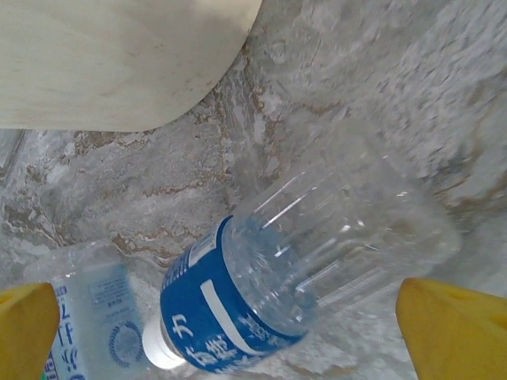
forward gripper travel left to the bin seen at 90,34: 0.07 m.
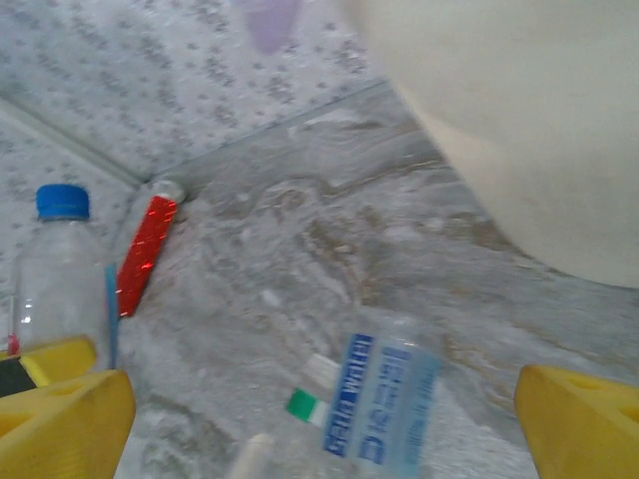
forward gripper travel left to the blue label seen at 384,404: 0.10 m.
